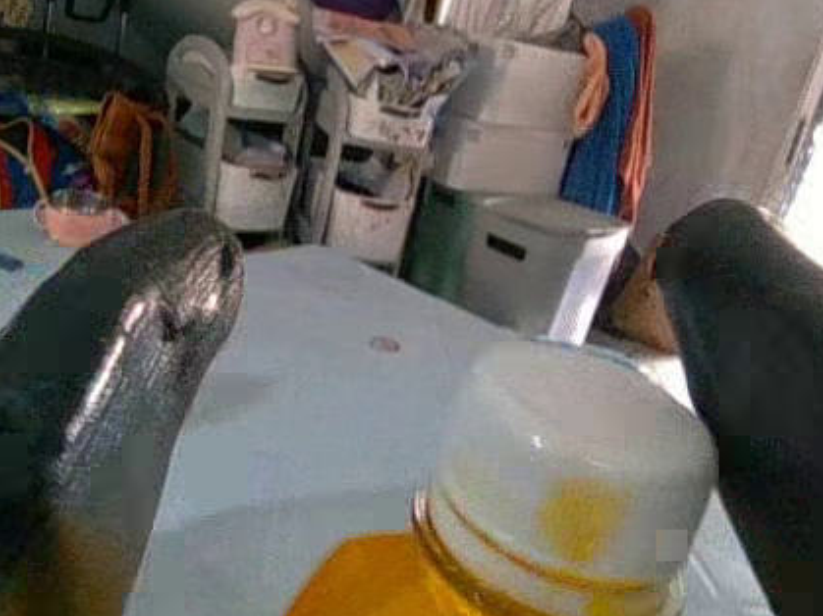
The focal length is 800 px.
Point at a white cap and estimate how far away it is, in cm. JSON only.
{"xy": [576, 475], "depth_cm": 7.1}
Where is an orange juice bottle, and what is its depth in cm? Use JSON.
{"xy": [533, 573], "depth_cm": 7.4}
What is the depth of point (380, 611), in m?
0.08
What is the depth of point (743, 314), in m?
0.08
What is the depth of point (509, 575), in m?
0.07
